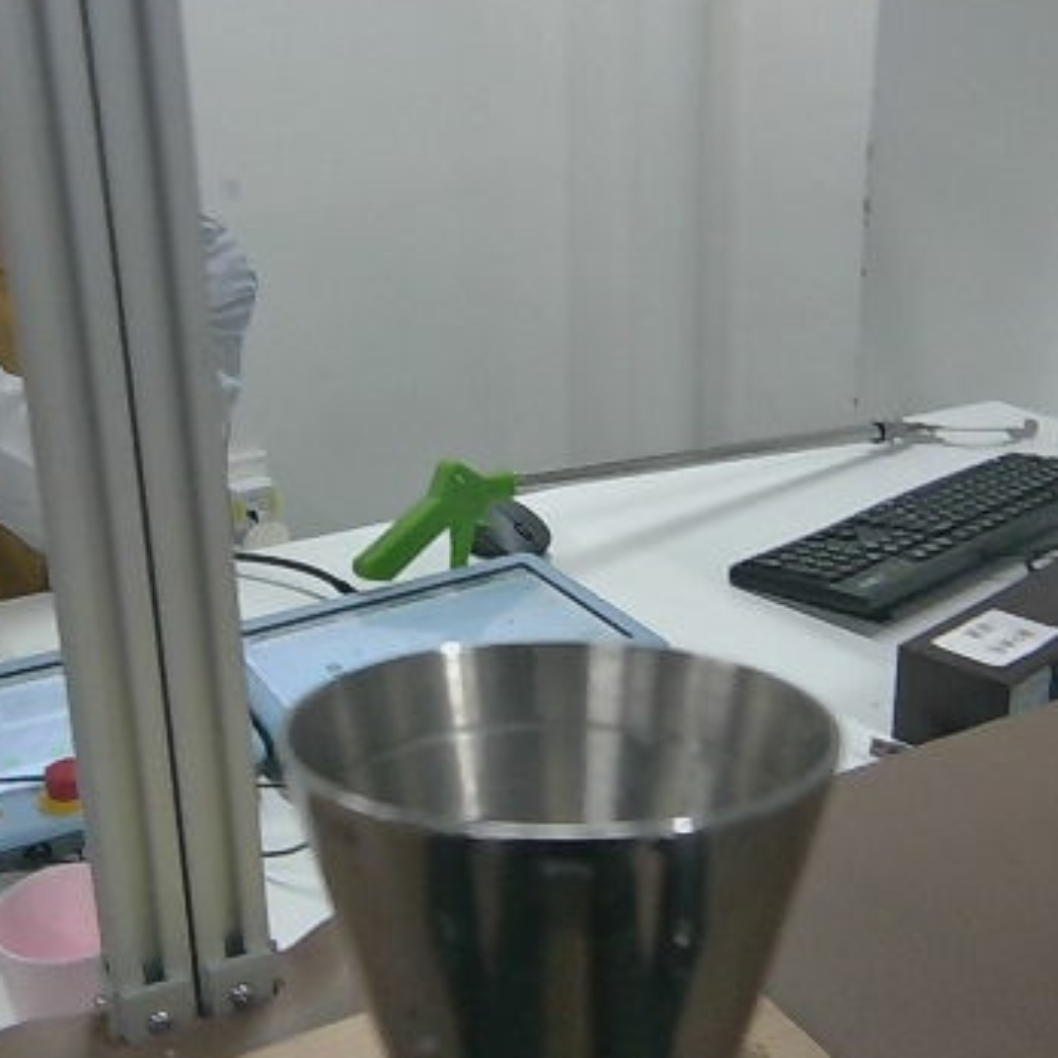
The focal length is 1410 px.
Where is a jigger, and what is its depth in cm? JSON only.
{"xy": [557, 828], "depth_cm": 13.4}
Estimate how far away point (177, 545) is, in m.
0.50
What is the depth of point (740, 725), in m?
0.17
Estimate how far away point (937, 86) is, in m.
2.27
